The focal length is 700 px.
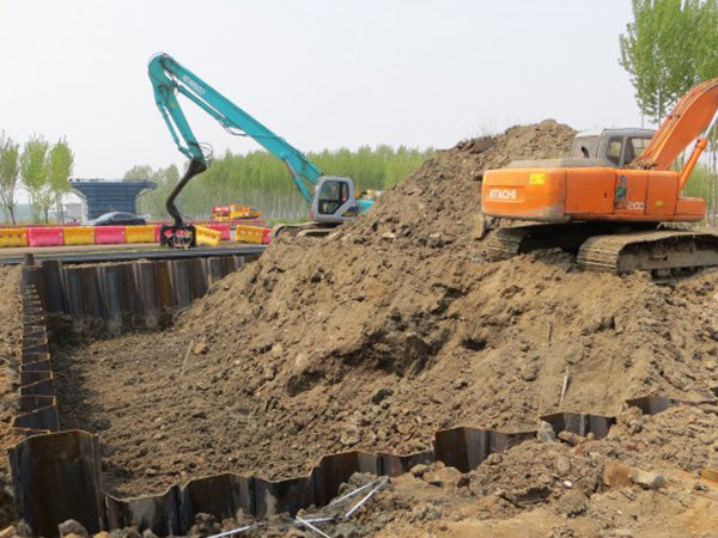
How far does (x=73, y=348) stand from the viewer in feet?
38.5

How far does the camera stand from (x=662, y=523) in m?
3.91

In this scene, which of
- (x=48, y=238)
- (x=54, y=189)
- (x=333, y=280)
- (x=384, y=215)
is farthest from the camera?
(x=54, y=189)

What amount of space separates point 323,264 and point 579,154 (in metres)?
4.04

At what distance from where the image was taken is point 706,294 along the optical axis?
8188 millimetres

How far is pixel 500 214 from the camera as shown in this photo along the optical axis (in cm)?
852

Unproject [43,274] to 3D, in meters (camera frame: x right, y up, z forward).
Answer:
(-5.69, -0.10, 12.56)

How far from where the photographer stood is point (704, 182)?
28297 mm

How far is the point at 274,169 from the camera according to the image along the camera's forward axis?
60125mm

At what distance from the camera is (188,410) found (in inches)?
316

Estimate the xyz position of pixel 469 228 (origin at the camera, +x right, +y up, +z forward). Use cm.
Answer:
(173, 63, 1086)

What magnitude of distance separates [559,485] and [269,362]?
523cm

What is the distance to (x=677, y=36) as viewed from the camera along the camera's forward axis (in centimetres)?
2042

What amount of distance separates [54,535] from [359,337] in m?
4.35

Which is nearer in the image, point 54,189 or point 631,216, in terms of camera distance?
point 631,216

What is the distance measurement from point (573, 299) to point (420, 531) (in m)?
4.44

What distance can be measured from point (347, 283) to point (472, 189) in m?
3.31

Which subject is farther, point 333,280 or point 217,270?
point 217,270

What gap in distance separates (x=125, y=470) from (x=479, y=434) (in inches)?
128

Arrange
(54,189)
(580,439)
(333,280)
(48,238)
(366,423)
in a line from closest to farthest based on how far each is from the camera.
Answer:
(580,439), (366,423), (333,280), (48,238), (54,189)

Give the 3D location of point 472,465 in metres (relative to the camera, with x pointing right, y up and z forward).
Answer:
(0.86, -1.50, 5.30)

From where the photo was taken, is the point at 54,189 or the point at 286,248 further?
the point at 54,189

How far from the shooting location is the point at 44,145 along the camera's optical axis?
161ft
